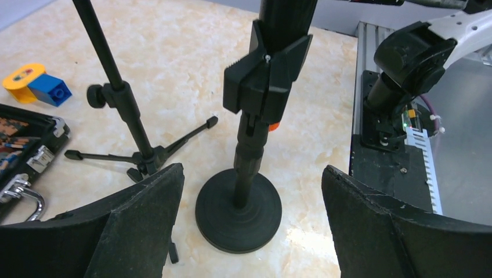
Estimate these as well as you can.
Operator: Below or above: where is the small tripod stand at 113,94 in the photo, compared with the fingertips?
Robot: above
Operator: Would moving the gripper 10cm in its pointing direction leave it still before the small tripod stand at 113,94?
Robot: no
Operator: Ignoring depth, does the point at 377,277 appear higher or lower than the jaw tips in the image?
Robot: lower
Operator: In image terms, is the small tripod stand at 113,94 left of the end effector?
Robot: yes
